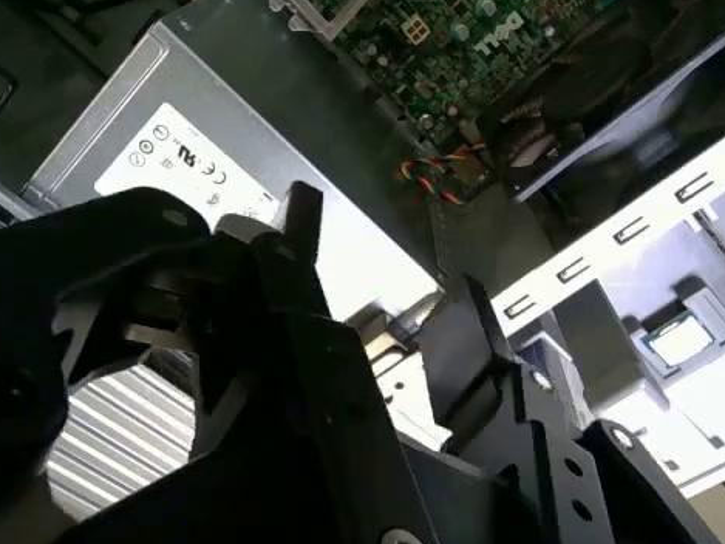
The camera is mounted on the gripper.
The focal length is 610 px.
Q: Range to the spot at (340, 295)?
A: 9.0 in
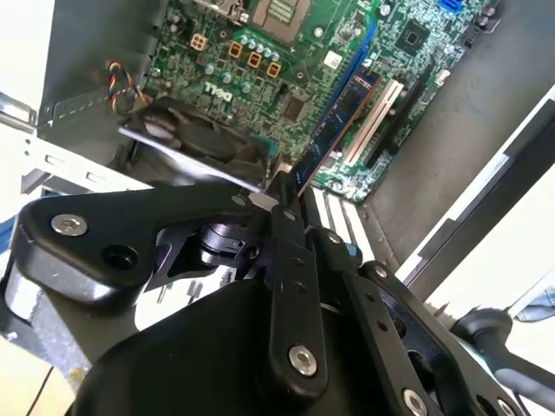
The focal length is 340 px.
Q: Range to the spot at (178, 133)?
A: 8.9 in
